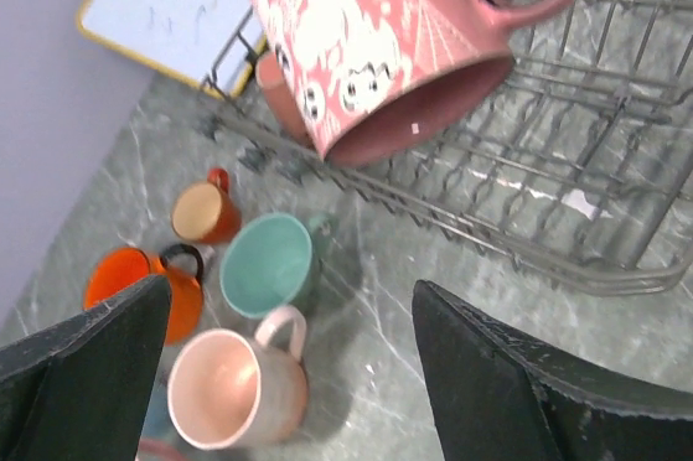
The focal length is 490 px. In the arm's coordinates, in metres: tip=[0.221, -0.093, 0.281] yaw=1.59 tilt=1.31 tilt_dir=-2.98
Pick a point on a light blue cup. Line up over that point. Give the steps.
Light blue cup: pixel (269, 270)
Going straight down, the gripper lands at: (469, 379)
Offset right in the picture ~ -0.169 m
Offset up in the picture ~ 0.108 m
Picture right, in the arm's axes = (cos(yaw), sin(yaw)) = (cos(1.59), sin(1.59)) = (-0.019, 1.000)
Picture up, in the arm's axes = (-sin(yaw), cos(yaw)) = (-1.000, -0.019)
Move = offset right * picture right + offset up * picture up = -0.169 * (-0.019, 1.000) + 0.108 * (-1.000, -0.019) = (-0.105, -0.171) m
Goal = tip + move = (0.221, -0.093) + (-0.105, -0.171) = (0.116, -0.264) m
Distance to move = sqrt((-0.105)**2 + (-0.171)**2) = 0.201 m
Lined up before moving (within 0.02 m)? 0.201 >= 0.02, so no
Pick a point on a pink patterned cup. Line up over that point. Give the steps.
Pink patterned cup: pixel (391, 48)
Going straight down, the gripper lands at: (469, 379)
Offset right in the picture ~ 0.036 m (measured in the arm's xy plane; from this camera angle, the point appears left of the landing spot)
Offset up in the picture ~ 0.083 m
Picture right, in the arm's axes = (cos(yaw), sin(yaw)) = (cos(1.59), sin(1.59)) = (-0.019, 1.000)
Picture up, in the arm's axes = (-sin(yaw), cos(yaw)) = (-1.000, -0.019)
Move = offset right * picture right + offset up * picture up = 0.036 * (-0.019, 1.000) + 0.083 * (-1.000, -0.019) = (-0.084, 0.034) m
Goal = tip + move = (0.221, -0.093) + (-0.084, 0.034) = (0.137, -0.059) m
Distance to move = sqrt((-0.084)**2 + 0.034**2) = 0.091 m
Lined up before moving (within 0.02 m)? 0.091 >= 0.02, so no
